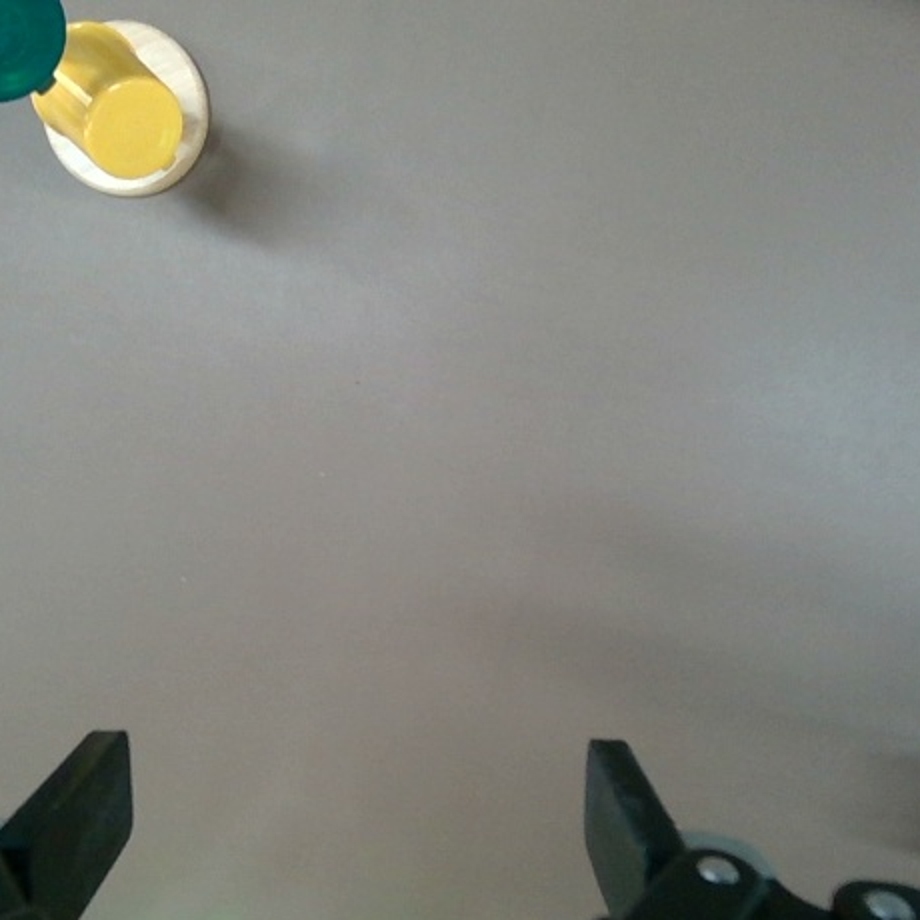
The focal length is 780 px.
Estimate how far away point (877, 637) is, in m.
0.647
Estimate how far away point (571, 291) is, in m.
0.620
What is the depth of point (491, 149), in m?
0.608
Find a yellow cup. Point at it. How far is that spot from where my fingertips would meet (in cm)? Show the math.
Where the fingertips would meet: at (359, 781), depth ≈ 16.4 cm
Yellow cup: at (107, 101), depth ≈ 46.2 cm
Ahead = object depth − fingertip depth = 46.2 − 16.4 = 29.8 cm
Right of the fingertips ≈ -17.1 cm
Down from the fingertips ≈ -29.5 cm
Distance = √(ahead² + right² + down²) = √(29.8² + (-17.1)² + (-29.5)²) = 45.3 cm
